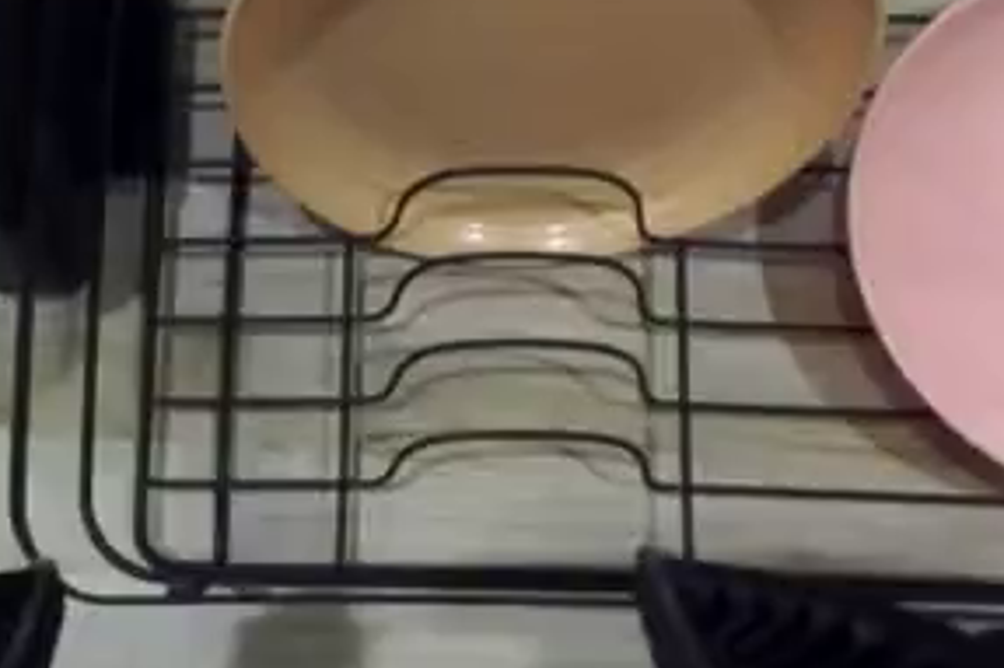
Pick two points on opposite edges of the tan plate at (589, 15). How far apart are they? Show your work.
Real span ≈ 17.6 cm
Edges: (225, 57), (876, 57)
Span in pixels = 876 - 225 = 651 px
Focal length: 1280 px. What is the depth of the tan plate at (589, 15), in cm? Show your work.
Depth = focal length * real span / span in pixels = 1280 * 17.6 / 651 = 34.6 cm
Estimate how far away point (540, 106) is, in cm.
38.6
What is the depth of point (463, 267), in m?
0.437
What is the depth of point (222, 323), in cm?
43.6
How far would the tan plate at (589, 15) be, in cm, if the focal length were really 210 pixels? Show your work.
Depth = focal length * real span / span in pixels = 210 * 17.6 / 651 = 5.7 cm
